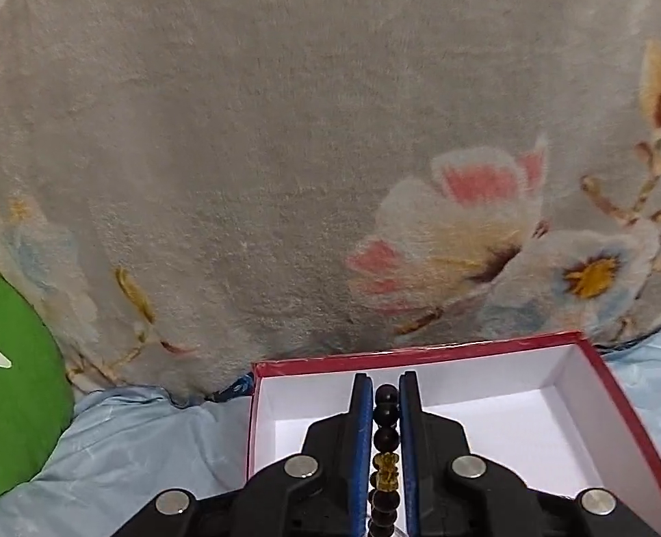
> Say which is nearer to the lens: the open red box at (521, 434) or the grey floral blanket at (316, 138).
grey floral blanket
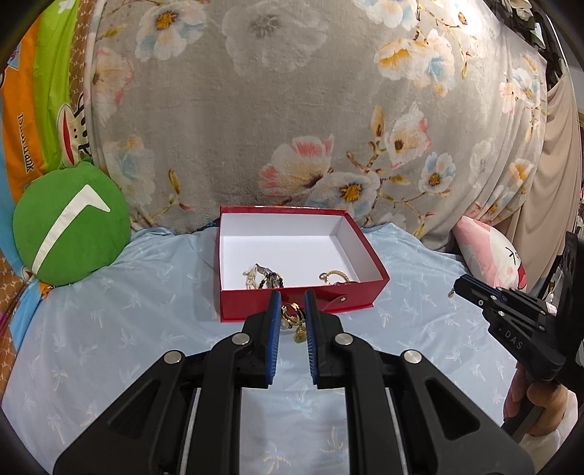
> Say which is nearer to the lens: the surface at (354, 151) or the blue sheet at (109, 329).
blue sheet at (109, 329)
